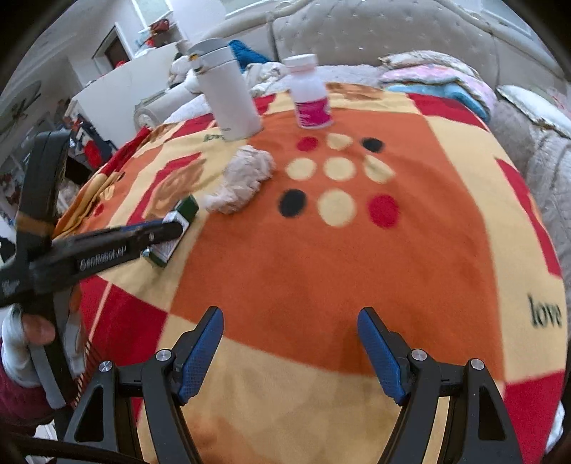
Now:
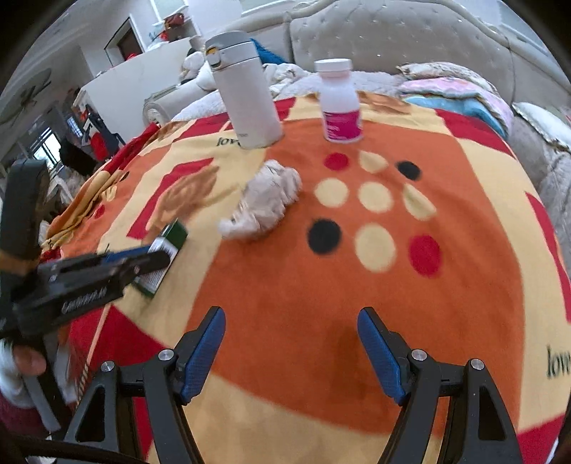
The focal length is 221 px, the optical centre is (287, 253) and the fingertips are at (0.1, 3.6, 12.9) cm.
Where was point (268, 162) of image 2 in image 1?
[243, 147]
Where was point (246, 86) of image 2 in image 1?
[226, 87]
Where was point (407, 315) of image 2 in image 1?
[365, 261]
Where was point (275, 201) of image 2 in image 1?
[250, 177]
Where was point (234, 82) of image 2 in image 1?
[216, 84]
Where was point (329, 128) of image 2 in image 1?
[301, 117]
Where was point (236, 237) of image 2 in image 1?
[217, 208]
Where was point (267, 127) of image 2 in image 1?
[248, 121]
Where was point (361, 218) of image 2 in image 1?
[325, 186]
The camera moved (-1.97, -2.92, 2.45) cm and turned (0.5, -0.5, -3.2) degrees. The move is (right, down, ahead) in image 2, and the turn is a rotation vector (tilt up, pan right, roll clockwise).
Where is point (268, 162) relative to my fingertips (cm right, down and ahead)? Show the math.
Match in image 1: (243, 147)
Lens distortion: too large to triangulate
Depth by eye ≈ 17.6 cm
Right of the camera ≈ -1.6 cm
Down from the camera ≈ -7.7 cm
From the fingertips = (right, down, depth) − fingertips = (-1.6, -7.7, 17.6) − (0.1, 3.6, 12.9) = (-1.7, -11.3, 4.7) cm
Between the fingers? no
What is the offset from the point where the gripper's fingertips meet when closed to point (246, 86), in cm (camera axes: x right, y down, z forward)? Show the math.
Match in image 1: (226, 87)
Lens distortion: too large to triangulate
Depth by eye ≈ 20.6 cm
Right of the camera ≈ -4.9 cm
Down from the camera ≈ -20.1 cm
From the fingertips = (right, down, depth) − fingertips = (-4.9, -20.1, 20.6) − (0.1, 3.6, 12.9) = (-5.0, -23.7, 7.7) cm
Between the fingers? no
